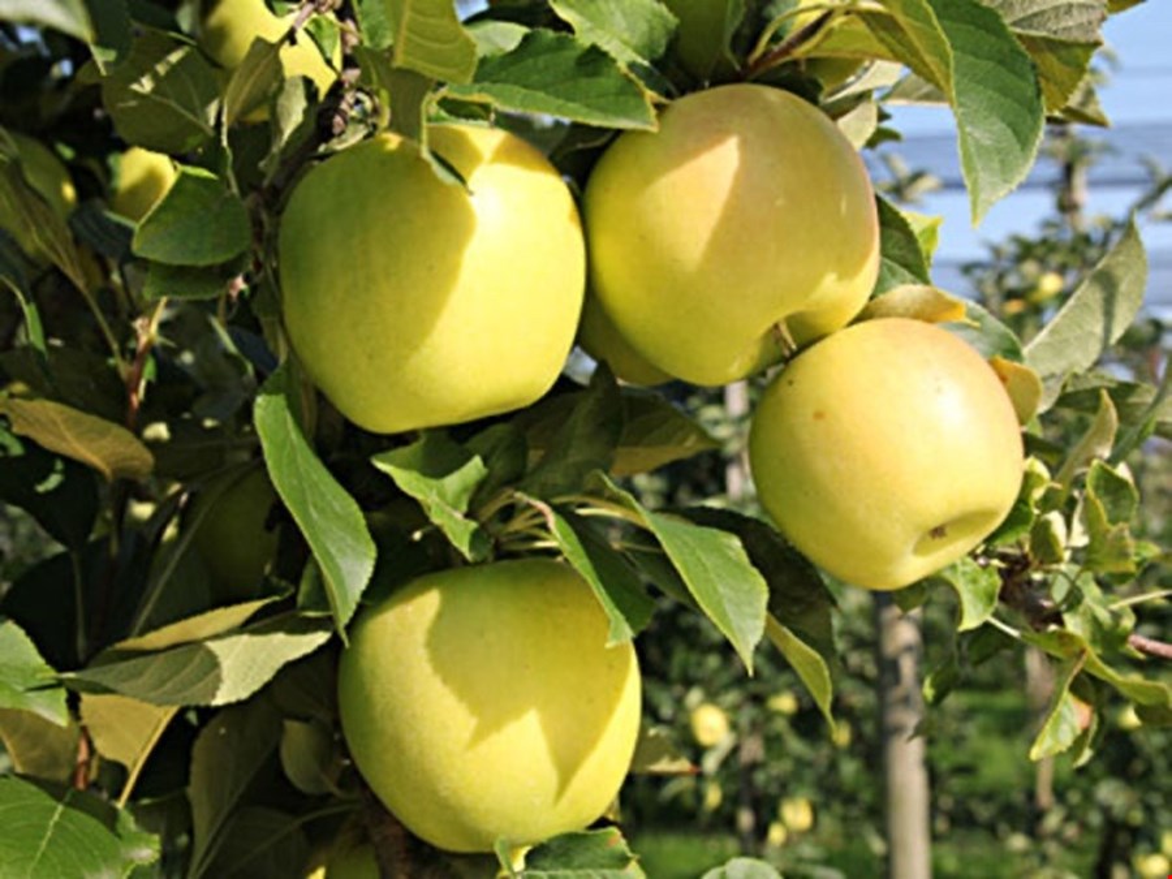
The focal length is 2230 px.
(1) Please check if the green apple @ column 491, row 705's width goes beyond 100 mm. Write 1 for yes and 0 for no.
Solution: 0
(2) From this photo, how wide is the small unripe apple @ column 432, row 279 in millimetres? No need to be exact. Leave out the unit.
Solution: 77
